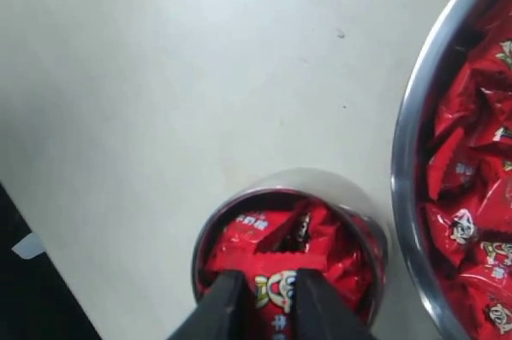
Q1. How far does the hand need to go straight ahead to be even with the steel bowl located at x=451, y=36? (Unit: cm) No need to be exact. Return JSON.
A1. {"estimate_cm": 7}

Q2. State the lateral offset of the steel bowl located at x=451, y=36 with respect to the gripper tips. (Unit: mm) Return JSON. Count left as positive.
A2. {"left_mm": -70}

